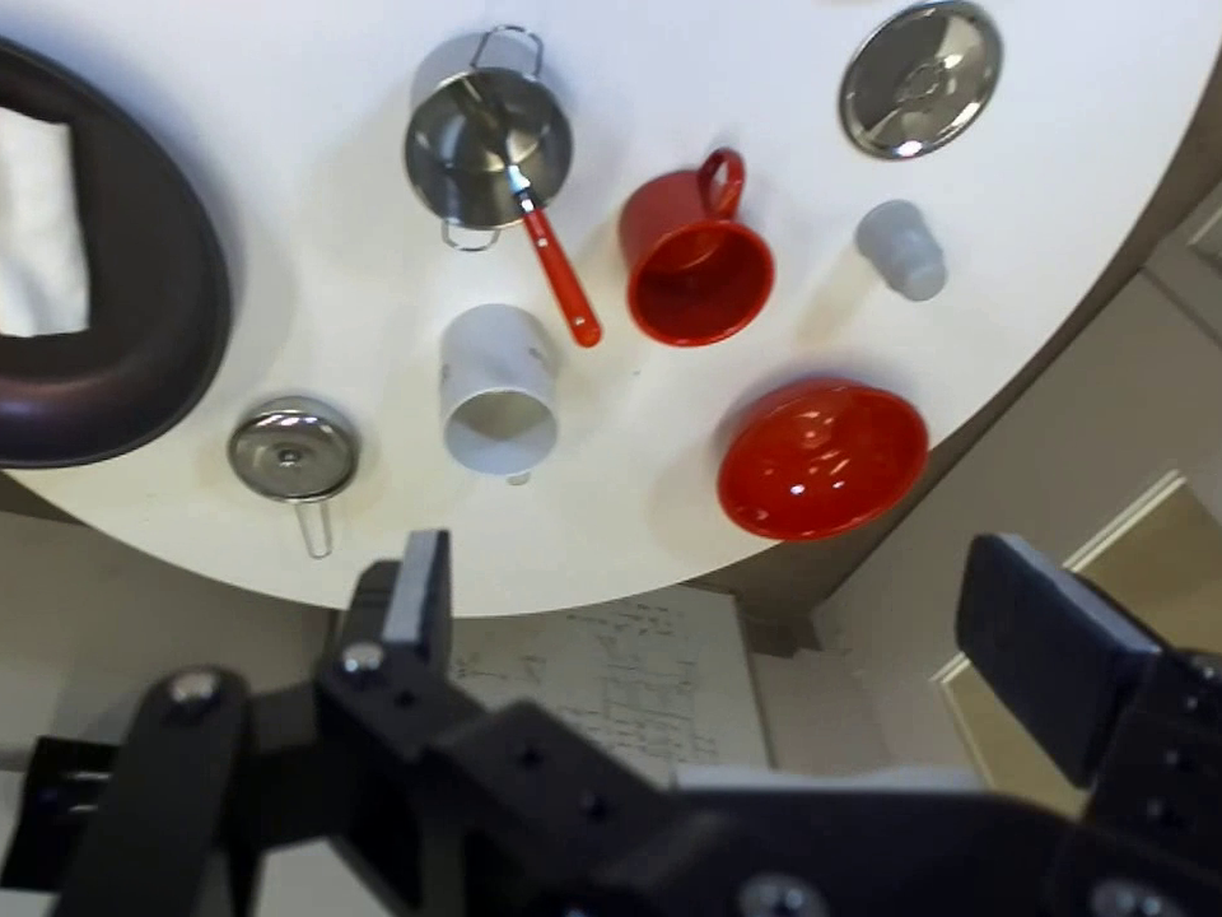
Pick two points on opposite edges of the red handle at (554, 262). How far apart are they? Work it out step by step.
Actual size ≈ 8.6 cm
Edges: (530, 211), (593, 346)
Apparent size = sqrt((593 - 530)^2 + (346 - 211)^2) = 149 px
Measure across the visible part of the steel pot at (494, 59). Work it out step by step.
Actual size ≈ 9.3 cm
Edges: (405, 165), (563, 112)
Apparent size = sqrt((563 - 405)^2 + (165 - 112)^2) = 167 px
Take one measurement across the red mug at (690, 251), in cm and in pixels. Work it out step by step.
Actual size ≈ 11.2 cm
Edges: (667, 174), (719, 341)
Apparent size = sqrt((719 - 667)^2 + (341 - 174)^2) = 175 px
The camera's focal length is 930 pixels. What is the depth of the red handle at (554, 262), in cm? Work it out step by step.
Depth = focal length * actual size / apparent size = 930 * 8.6 / 149 = 53.7 cm
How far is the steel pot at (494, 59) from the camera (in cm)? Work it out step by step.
Depth = focal length * actual size / apparent size = 930 * 9.3 / 167 = 51.8 cm
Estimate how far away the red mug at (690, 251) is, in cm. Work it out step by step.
Depth = focal length * actual size / apparent size = 930 * 11.2 / 175 = 59.5 cm
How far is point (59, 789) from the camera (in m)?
1.33
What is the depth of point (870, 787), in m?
0.10
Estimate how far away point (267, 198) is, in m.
0.60
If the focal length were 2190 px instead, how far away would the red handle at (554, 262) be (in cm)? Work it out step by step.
Depth = focal length * actual size / apparent size = 2190 * 8.6 / 149 = 126.4 cm
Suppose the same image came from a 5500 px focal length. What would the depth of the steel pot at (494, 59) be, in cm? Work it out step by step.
Depth = focal length * actual size / apparent size = 5500 * 9.3 / 167 = 306.3 cm
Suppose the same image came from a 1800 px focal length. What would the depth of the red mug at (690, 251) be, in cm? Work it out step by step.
Depth = focal length * actual size / apparent size = 1800 * 11.2 / 175 = 115.2 cm
